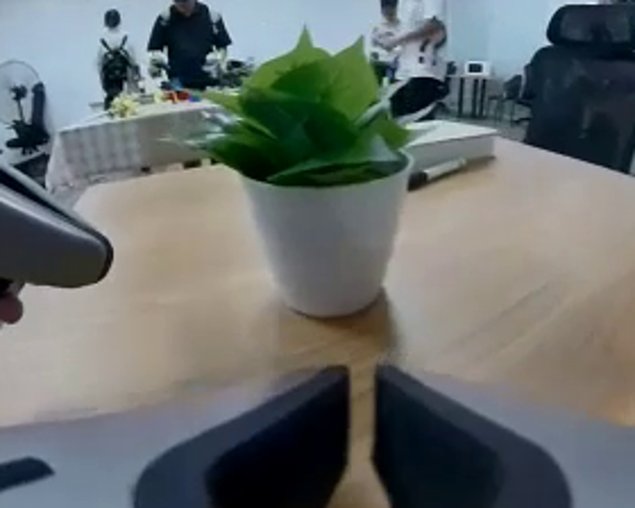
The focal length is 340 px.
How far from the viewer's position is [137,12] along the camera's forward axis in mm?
3772

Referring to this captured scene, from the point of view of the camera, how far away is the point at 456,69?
5144mm

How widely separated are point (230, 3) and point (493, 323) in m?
5.617

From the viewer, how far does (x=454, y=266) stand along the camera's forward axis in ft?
0.822

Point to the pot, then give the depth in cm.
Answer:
[325,246], 19.2 cm

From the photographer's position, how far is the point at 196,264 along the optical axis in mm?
290

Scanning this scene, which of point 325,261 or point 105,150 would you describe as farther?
point 105,150

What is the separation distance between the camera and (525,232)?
0.278m

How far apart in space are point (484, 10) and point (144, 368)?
6.468 m

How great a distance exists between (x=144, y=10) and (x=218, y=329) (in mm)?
5432

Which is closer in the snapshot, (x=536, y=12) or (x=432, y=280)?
(x=432, y=280)

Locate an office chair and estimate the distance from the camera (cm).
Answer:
[602,73], 82.1 cm

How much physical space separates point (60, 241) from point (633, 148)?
1368 millimetres

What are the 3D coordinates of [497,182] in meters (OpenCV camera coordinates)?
(0.229, -0.087, 0.389)

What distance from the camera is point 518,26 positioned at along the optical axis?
156.85 inches

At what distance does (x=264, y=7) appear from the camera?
4.393 meters

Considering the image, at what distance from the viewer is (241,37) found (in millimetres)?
4485

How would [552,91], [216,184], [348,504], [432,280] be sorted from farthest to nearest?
[552,91] → [216,184] → [432,280] → [348,504]

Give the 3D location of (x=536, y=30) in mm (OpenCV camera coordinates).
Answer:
(3233, -3297, 3773)
